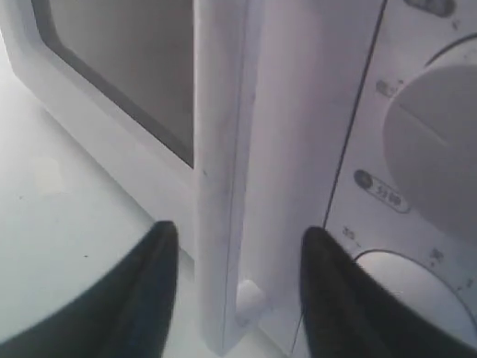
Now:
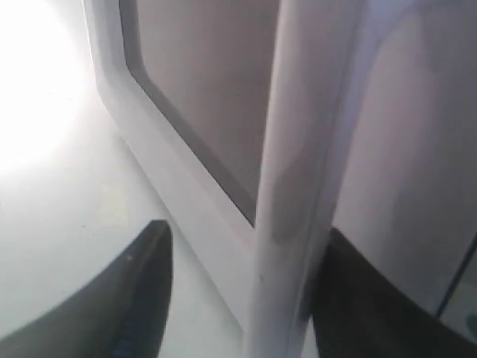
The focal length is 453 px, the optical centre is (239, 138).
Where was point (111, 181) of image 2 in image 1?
[41, 152]
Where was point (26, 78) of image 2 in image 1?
out of view
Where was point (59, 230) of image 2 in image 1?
out of view
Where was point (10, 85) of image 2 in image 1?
out of view
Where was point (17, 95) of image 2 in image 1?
out of view
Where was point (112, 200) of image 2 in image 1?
[45, 169]
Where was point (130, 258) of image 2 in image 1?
on the gripper
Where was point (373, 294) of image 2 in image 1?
on the gripper
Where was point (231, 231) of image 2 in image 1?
[168, 171]
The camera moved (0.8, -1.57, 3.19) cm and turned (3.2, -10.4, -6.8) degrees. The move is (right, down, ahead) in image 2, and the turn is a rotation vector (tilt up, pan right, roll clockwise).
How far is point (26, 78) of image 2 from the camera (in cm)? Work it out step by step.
Match in image 1: out of view, so can't triangulate
Depth ≈ 46.1 cm
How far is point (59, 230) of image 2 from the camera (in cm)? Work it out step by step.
Match in image 1: out of view, so can't triangulate
Depth ≈ 30.8 cm
